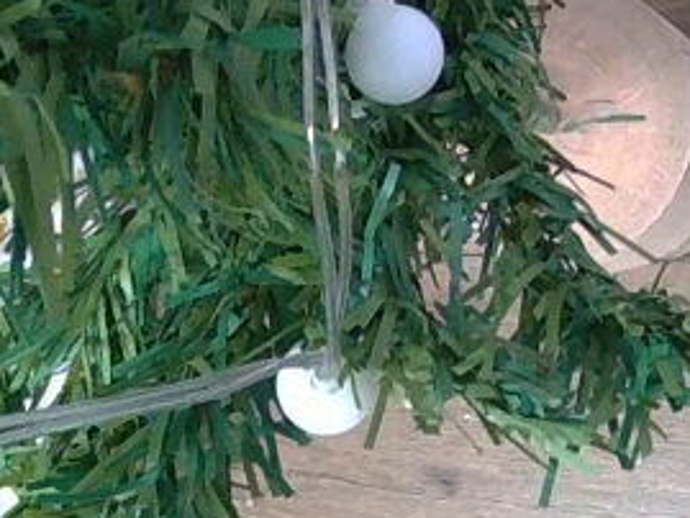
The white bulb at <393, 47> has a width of 15 mm.
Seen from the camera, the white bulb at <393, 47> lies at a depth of 155 mm.
